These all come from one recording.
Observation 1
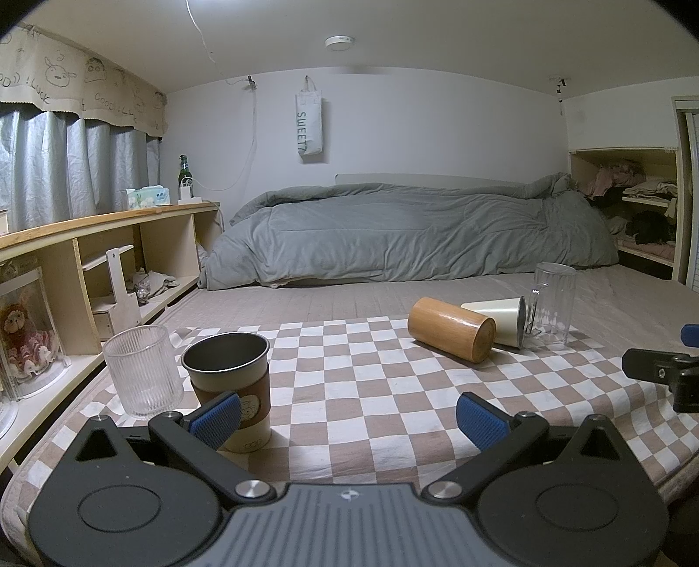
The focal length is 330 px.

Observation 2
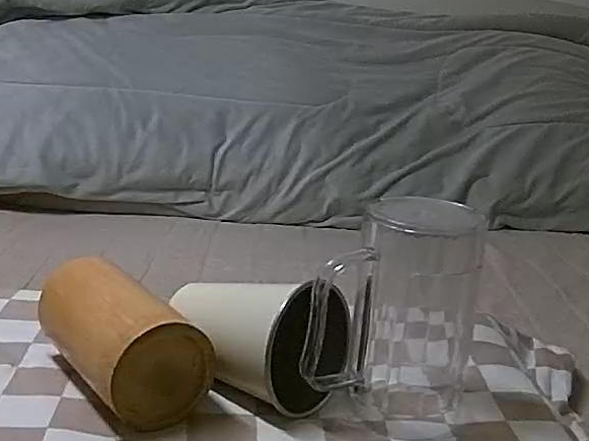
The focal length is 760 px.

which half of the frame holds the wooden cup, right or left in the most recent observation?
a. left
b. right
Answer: a. left
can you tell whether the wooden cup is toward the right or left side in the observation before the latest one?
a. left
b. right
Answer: b. right
